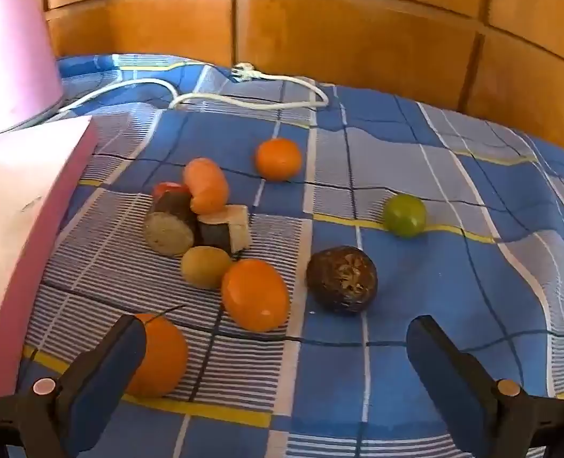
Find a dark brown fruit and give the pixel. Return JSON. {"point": [341, 279]}
